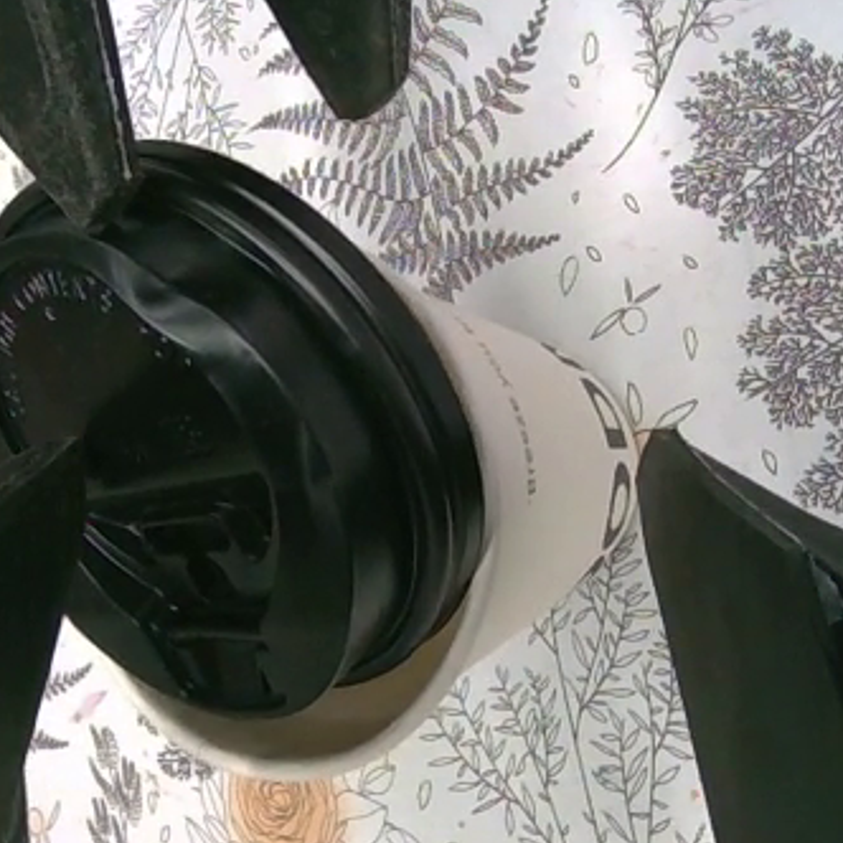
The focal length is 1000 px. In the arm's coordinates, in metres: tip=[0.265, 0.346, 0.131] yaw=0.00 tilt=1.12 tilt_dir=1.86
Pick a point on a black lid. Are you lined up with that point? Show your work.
Black lid: pixel (260, 404)
Where the gripper would land if lowered vertically: (362, 461)
Error right in the image ≈ 0.007 m (measured in the arm's xy plane; from this camera angle, the point appears left of the landing spot)
Error up in the image ≈ 0.006 m
Image right, in the arm's axes = (cos(yaw), sin(yaw)) = (cos(0.00), sin(0.00)) = (1.000, 0.000)
Image up, in the arm's axes = (-sin(yaw), cos(yaw)) = (0.000, 1.000)
Move = error right · image right + error up · image up = 0.007 · (1.000, 0.000) + 0.006 · (0.000, 1.000) = (0.007, 0.006) m
Target = tip + move = (0.265, 0.346) + (0.007, 0.006) = (0.272, 0.352) m
Length of the move = √(0.007² + 0.006²) = 0.009 m
Lined up (within 0.02 m)? 0.009 < 0.02, so yes
